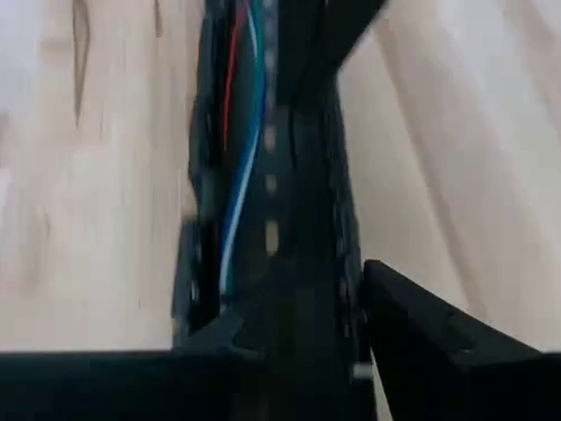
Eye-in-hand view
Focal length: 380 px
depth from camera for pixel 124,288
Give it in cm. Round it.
14
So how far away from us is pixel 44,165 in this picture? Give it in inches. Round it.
7
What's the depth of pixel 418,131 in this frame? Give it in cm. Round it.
18
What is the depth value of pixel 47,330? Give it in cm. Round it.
14
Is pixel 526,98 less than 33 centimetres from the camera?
Yep.
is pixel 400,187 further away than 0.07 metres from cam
Yep.
